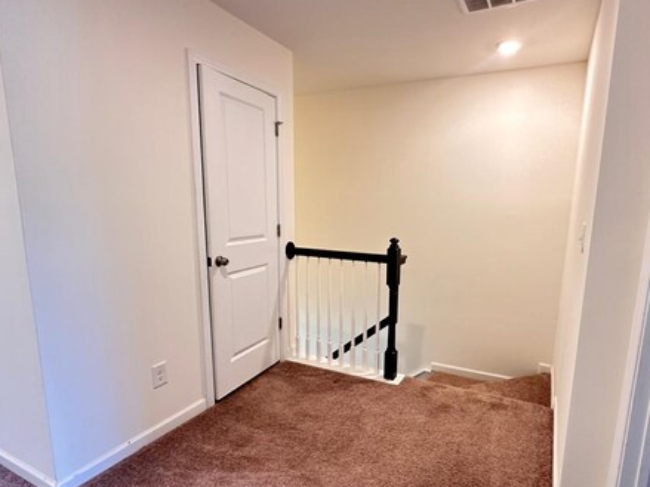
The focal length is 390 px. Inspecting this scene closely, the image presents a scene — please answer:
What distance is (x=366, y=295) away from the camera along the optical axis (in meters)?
3.98

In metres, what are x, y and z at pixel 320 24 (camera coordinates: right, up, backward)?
(0.00, 1.31, -2.48)

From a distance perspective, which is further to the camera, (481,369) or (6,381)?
(481,369)

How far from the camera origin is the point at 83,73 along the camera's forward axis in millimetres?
1761

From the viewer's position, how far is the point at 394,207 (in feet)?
12.3

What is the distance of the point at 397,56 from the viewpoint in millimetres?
2949

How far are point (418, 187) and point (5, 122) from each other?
9.44 ft

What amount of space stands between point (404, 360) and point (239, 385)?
1.90 metres

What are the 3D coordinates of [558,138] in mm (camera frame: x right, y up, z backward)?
(1859, 819, -2969)

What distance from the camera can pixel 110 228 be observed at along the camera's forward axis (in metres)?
1.85

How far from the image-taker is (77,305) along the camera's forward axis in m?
1.75

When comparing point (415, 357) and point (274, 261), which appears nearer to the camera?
point (274, 261)

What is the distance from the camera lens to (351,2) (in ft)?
7.20

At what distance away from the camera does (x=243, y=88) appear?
8.31 feet

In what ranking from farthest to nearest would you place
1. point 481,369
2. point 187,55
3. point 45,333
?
point 481,369 > point 187,55 > point 45,333

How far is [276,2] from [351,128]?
5.72ft

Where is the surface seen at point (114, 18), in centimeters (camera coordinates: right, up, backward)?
(-88, 95, -186)

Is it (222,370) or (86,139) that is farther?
(222,370)

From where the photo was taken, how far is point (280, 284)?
298 cm

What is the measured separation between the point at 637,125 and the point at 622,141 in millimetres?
60

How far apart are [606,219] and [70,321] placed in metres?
2.12

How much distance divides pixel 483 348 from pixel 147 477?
278 centimetres

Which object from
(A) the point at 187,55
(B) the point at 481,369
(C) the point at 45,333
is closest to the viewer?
(C) the point at 45,333
